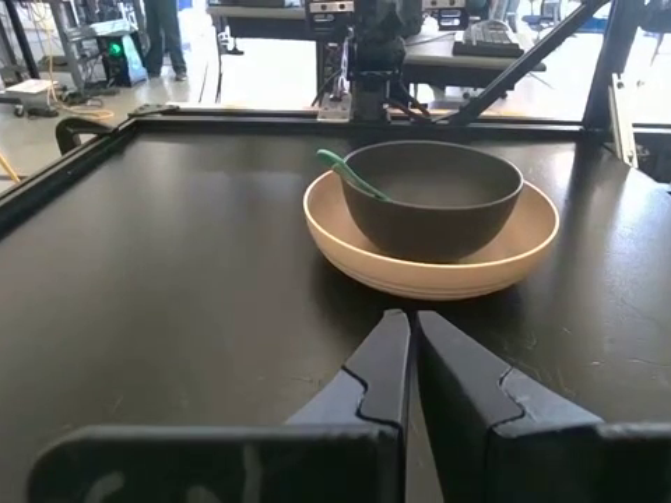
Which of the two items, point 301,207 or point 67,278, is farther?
point 301,207

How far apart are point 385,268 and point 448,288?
0.047 m

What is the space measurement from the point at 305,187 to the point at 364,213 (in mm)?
205

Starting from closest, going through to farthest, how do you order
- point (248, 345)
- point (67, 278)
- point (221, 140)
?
point (248, 345) → point (67, 278) → point (221, 140)

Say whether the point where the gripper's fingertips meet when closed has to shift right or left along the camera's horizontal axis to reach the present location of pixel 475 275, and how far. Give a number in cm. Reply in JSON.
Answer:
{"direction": "right", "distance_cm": 7.9}

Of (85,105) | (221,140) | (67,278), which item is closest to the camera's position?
(67,278)

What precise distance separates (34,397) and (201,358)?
99mm

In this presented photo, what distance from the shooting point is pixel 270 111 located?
2.605 feet

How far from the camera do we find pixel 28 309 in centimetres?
36.6

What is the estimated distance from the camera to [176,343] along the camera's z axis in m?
0.328

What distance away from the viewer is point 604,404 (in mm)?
262

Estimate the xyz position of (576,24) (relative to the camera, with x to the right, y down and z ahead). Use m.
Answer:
(0.357, -0.337, 0.640)

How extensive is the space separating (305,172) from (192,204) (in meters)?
0.151

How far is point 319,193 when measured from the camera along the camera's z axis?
16.35 inches

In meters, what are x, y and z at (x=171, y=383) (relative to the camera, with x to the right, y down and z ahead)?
(-0.104, 0.084, 0.295)

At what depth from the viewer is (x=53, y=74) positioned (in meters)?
4.711

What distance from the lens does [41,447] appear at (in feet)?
0.852

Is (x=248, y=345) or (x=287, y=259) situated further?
(x=287, y=259)

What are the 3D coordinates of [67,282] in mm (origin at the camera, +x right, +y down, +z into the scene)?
(-224, 27, 396)

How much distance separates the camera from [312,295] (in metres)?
0.369

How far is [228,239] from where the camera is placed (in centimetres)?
45.2

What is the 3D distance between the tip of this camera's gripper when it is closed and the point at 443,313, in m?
0.245

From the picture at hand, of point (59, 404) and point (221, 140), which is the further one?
point (221, 140)

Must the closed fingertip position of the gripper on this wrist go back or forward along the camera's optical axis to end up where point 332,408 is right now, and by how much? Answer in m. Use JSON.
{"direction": "back", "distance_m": 0.047}

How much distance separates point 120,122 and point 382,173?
0.500 meters

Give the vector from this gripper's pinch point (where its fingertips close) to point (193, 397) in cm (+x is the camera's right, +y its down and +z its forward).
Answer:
(-10.6, 7.0, 17.7)

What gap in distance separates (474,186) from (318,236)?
166 millimetres
